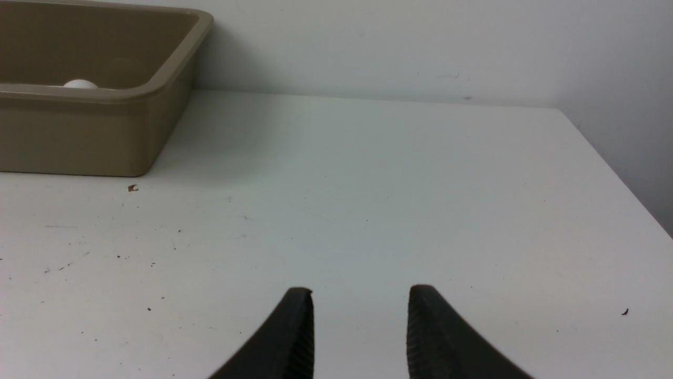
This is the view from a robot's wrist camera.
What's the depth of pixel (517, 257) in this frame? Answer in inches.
14.7
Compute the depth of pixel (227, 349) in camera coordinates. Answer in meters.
0.286
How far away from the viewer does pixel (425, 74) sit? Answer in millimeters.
578
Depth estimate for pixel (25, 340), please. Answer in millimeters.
281
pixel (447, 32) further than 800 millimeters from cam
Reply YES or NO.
NO
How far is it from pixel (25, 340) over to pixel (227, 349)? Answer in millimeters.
118
